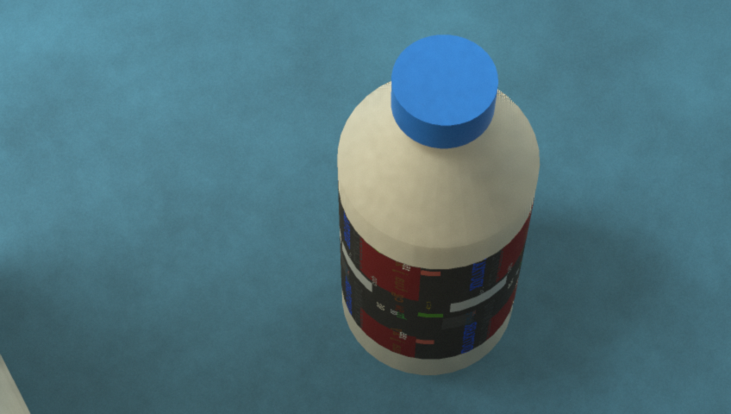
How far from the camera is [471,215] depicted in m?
0.473

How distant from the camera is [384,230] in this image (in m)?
0.479

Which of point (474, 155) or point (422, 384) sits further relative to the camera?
point (422, 384)

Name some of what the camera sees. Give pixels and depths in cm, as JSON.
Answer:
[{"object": "bottle", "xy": [434, 209], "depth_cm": 47.1}]

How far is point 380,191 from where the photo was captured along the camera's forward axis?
475 millimetres

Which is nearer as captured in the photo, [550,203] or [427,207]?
[427,207]

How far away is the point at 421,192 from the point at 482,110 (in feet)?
0.114

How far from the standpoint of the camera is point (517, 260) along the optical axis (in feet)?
1.709

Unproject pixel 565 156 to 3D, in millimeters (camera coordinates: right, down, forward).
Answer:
(76, -19, 609)

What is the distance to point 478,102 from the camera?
449 millimetres

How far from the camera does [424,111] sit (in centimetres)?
44.7

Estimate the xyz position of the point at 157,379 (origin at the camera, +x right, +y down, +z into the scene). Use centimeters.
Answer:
(-7.3, 6.1, 56.8)

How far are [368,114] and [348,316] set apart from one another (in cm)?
10.9

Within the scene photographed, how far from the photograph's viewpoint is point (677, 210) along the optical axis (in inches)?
23.56

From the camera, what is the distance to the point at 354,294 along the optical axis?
0.541m

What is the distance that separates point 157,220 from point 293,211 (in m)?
0.051

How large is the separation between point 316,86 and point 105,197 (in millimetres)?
92
